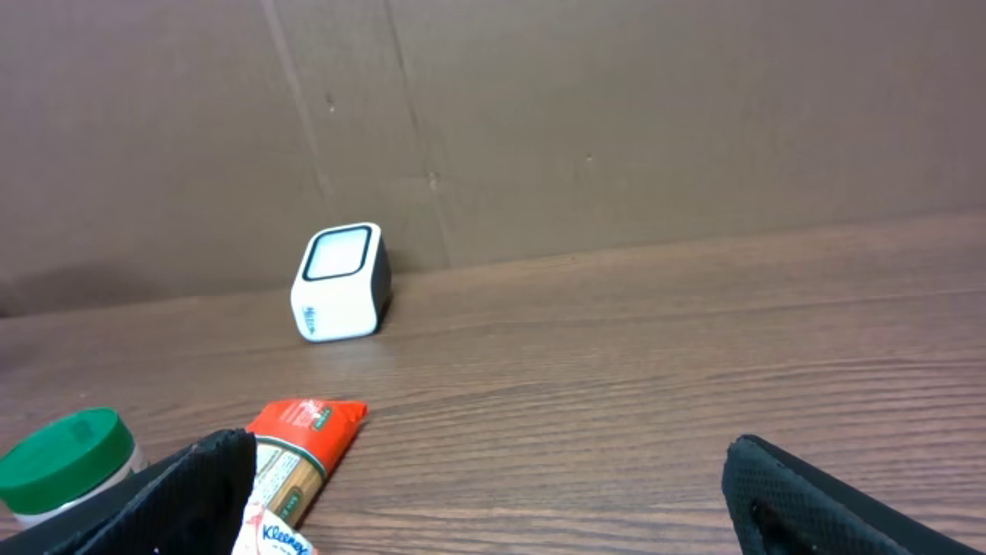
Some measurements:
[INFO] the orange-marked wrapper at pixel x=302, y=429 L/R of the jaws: left
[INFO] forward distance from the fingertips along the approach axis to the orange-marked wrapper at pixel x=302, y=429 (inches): 8.1
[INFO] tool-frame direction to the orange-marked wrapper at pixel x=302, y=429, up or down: down
